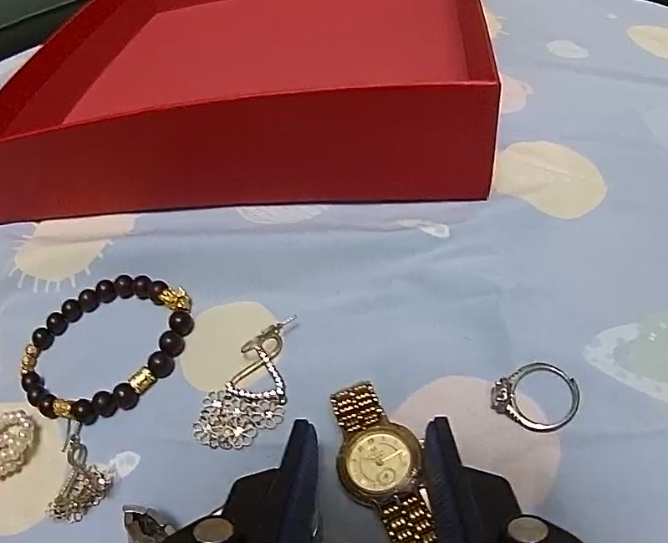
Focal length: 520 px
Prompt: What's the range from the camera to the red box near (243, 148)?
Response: 17.2 cm

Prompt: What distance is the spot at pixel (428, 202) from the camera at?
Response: 18.1 cm

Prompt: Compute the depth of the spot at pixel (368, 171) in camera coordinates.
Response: 17.3 cm

